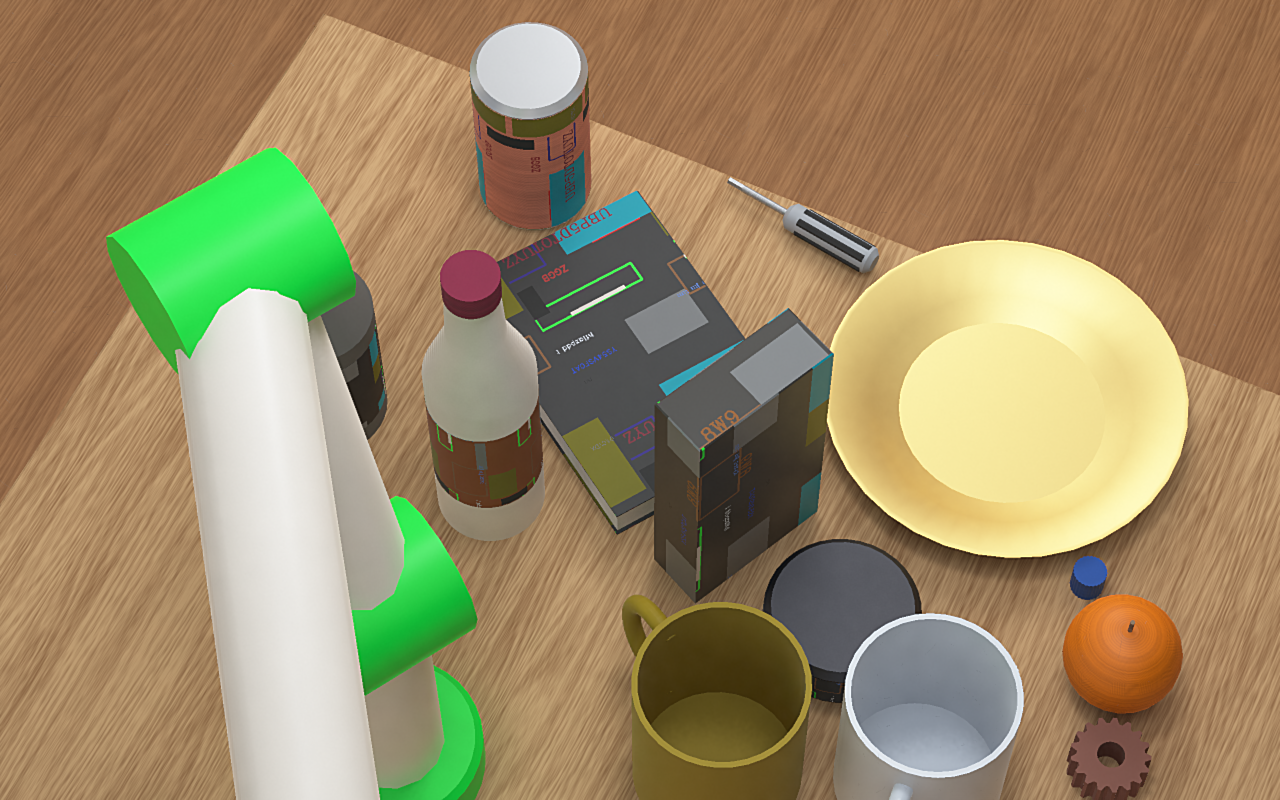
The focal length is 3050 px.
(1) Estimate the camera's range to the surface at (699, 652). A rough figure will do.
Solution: 159 cm.
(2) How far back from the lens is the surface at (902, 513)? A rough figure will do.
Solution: 167 cm.
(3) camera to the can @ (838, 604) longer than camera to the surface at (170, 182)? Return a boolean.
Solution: False
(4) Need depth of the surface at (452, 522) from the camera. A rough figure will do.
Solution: 168 cm.
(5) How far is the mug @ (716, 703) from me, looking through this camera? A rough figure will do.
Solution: 163 cm.
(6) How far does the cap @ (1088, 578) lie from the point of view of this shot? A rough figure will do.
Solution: 165 cm.
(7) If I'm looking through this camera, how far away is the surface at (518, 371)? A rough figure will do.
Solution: 156 cm.
